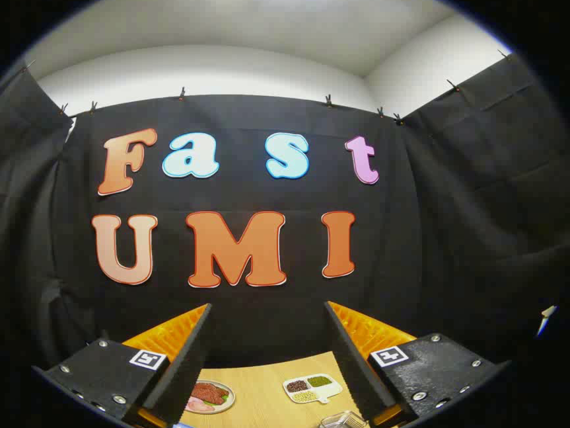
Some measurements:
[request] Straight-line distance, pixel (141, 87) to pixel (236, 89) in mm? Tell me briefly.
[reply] It comes to 752 mm.
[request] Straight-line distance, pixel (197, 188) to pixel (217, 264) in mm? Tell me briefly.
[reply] It comes to 332 mm.
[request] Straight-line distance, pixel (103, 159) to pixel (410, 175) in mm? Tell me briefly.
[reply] It comes to 1495 mm.
